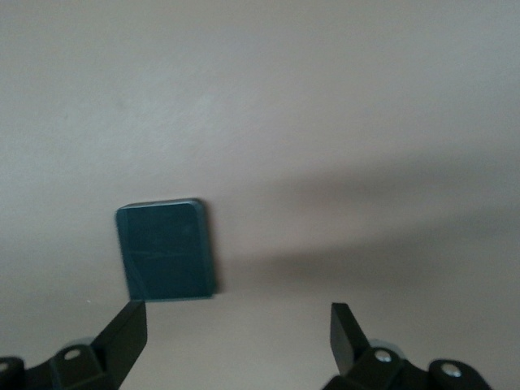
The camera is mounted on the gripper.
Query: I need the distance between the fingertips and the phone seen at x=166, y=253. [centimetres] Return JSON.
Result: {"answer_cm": 11.7}
